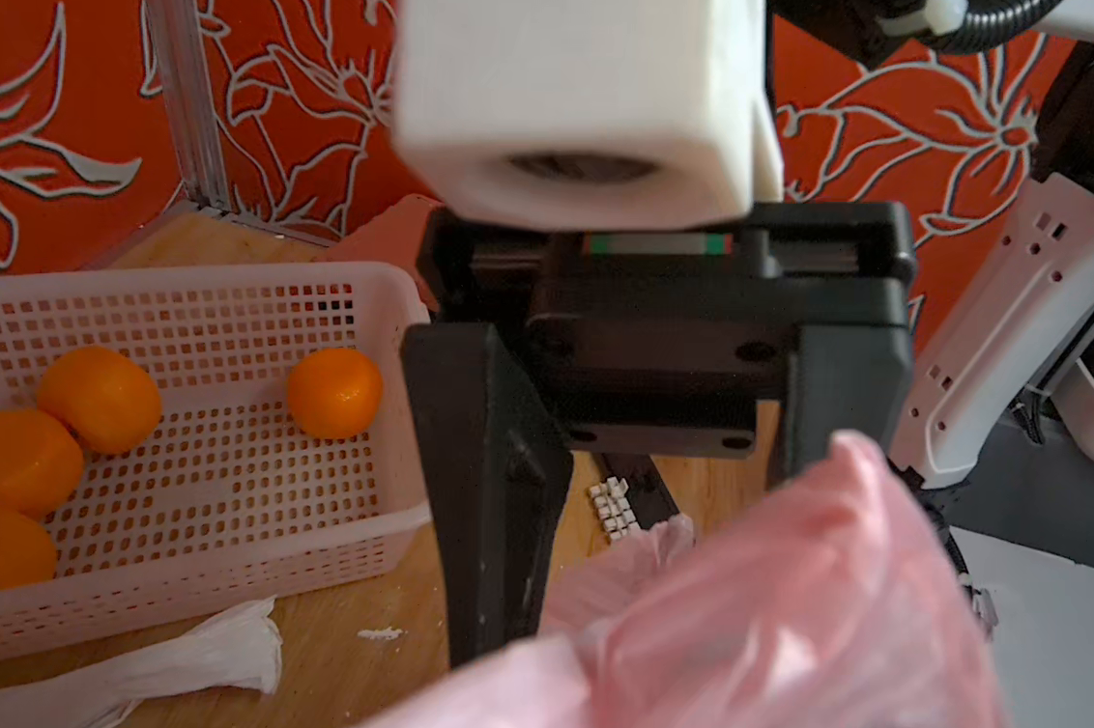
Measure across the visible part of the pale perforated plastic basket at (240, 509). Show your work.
True span ~ 25.1 cm
Opposite edges: (35, 275), (61, 645)
Apparent span = sqrt((61 - 35)**2 + (645 - 275)**2) = 371 px
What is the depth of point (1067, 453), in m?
0.723
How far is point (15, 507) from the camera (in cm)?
41.1
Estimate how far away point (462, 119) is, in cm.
6.1
